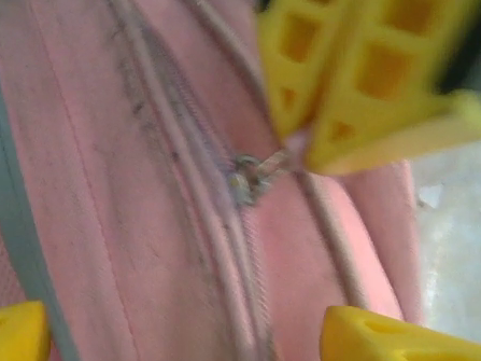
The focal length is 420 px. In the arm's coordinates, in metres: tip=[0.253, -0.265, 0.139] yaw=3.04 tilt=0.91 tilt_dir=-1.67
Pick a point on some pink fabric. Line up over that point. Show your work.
Pink fabric: pixel (125, 46)
Spot straight below the gripper: (194, 349)
Error right in the image ≈ -0.022 m
Error up in the image ≈ 0.084 m
Image right, in the arm's axes = (cos(yaw), sin(yaw)) = (cos(3.04), sin(3.04)) = (-0.995, 0.101)
Image up, in the arm's axes = (-sin(yaw), cos(yaw)) = (-0.101, -0.995)
Move = error right × image right + error up × image up = -0.022 × (-0.995, 0.101) + 0.084 × (-0.101, -0.995) = (0.013, -0.086) m
New position = tip + move = (0.253, -0.265) + (0.013, -0.086) = (0.266, -0.351) m
Distance to move = √(0.013² + (-0.086)²) = 0.087 m
Lined up before the move (within 0.02 m)? 0.087 ≥ 0.02, so no
